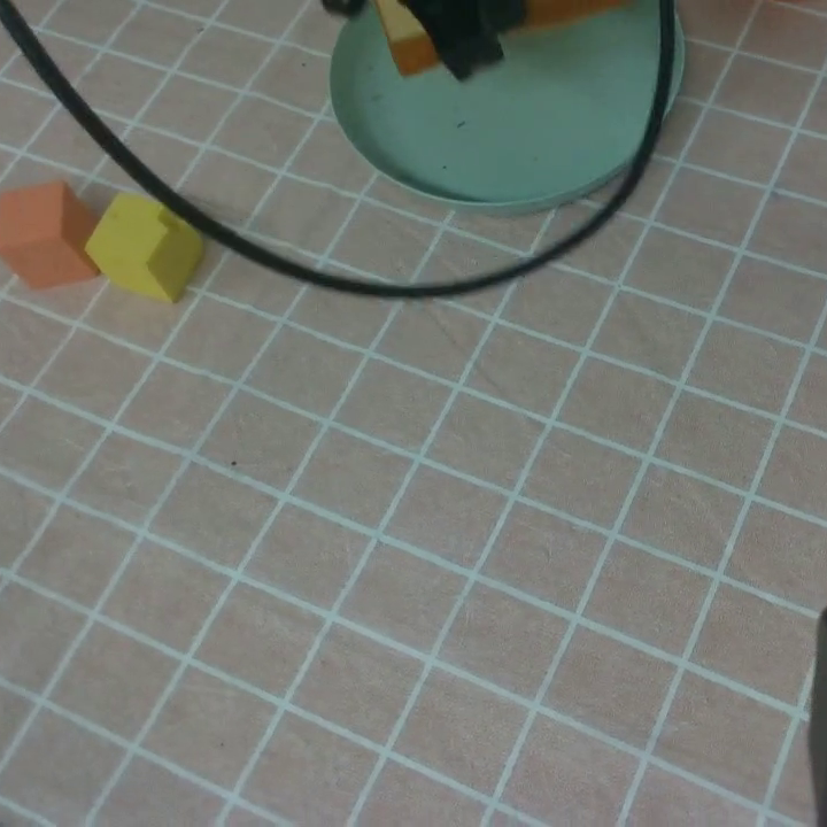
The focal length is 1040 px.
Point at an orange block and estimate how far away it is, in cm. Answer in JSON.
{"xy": [46, 219], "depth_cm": 51.1}
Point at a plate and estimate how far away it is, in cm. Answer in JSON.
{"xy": [505, 141], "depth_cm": 54.9}
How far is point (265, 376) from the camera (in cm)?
50.2
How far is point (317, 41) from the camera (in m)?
0.59
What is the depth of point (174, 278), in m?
0.52
